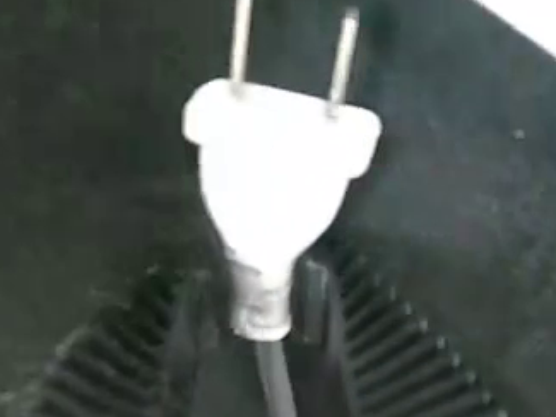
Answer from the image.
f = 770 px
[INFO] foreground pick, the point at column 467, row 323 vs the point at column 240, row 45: the point at column 240, row 45
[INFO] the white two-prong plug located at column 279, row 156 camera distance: 103 mm
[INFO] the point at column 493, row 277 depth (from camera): 117 mm
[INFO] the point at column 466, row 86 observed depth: 102 mm
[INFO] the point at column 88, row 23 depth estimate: 101 mm
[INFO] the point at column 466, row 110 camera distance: 103 mm
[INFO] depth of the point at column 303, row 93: 104 mm
